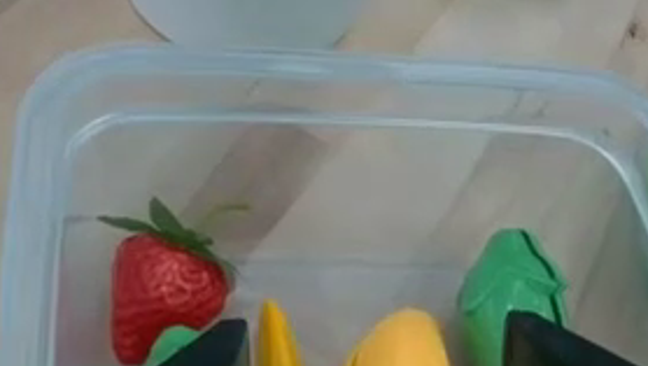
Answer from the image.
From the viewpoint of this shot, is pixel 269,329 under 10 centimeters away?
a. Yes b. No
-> b
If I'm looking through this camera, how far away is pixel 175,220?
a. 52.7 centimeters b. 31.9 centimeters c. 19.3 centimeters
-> c
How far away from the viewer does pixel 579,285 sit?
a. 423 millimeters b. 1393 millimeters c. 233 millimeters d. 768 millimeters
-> c
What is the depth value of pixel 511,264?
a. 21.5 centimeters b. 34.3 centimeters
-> a
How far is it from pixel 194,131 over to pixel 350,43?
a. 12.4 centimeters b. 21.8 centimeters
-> a
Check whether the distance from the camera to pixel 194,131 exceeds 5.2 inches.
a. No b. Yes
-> b
